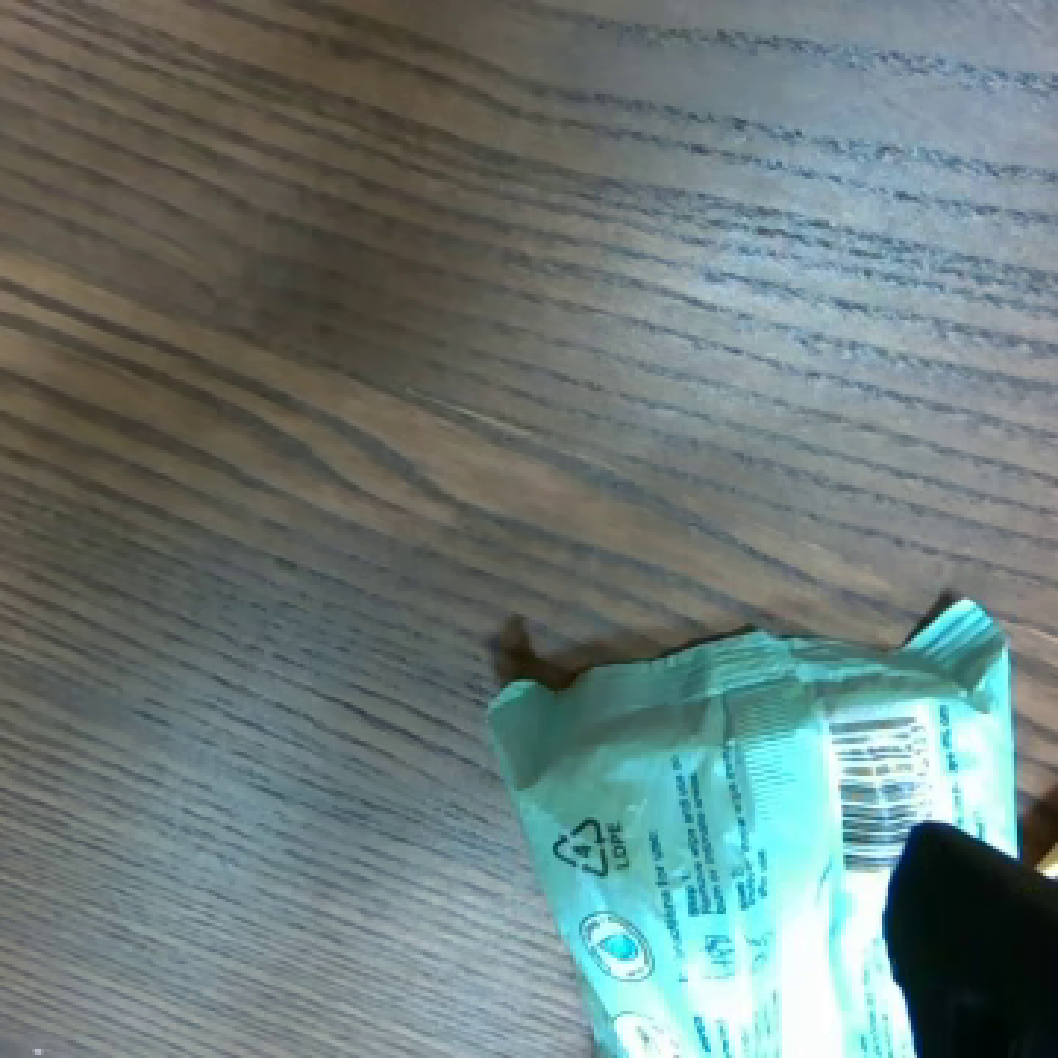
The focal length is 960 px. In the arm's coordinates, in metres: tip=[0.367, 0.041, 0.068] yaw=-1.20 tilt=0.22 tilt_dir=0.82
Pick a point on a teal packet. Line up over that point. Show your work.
Teal packet: at (730, 774)
Spot straight below the gripper: (444, 616)
Offset right in the image ≈ 0.046 m
Offset up in the image ≈ -0.016 m
Image right, in the arm's axes = (cos(yaw), sin(yaw)) = (cos(-1.20), sin(-1.20)) = (0.362, -0.932)
Image up, in the arm's axes = (-sin(yaw), cos(yaw)) = (0.932, 0.362)
Move = offset right · image right + offset up · image up = 0.046 · (0.362, -0.932) + (-0.016) · (0.932, 0.362) = (0.002, -0.049) m
New position = tip + move = (0.367, 0.041) + (0.002, -0.049) = (0.369, -0.008) m
Length of the move = √(0.002² + (-0.049)²) = 0.049 m
Lined up before the move (within 0.02 m)? 0.049 ≥ 0.02, so no
